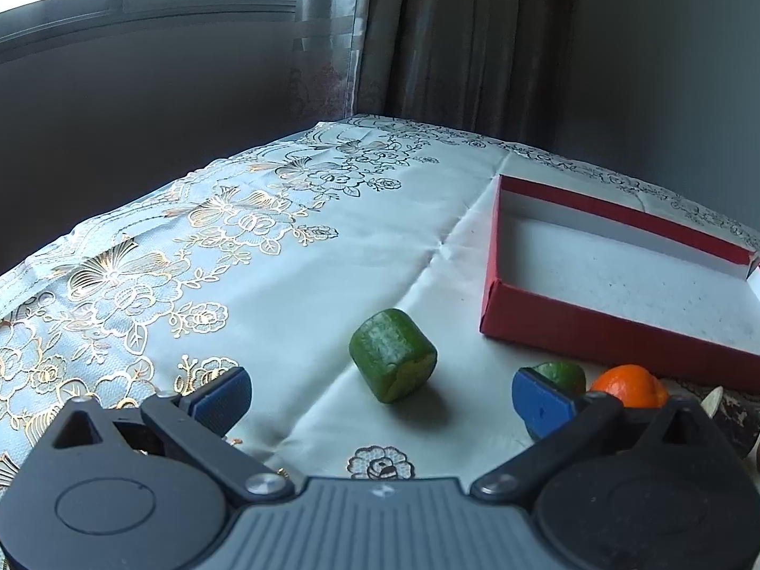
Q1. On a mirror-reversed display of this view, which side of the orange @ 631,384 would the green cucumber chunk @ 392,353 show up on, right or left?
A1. right

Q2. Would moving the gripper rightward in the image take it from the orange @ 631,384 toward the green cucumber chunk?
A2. no

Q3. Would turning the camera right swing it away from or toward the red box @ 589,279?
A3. toward

